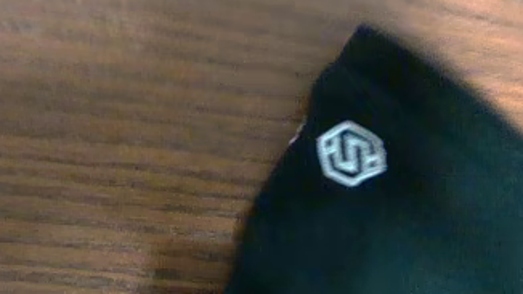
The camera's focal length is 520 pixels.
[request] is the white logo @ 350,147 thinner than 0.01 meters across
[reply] Nope
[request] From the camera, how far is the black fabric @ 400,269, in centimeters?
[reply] 15.4 centimeters
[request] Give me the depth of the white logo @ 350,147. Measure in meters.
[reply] 0.154 meters
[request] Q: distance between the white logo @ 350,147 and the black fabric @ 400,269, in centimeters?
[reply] 3.9 centimeters
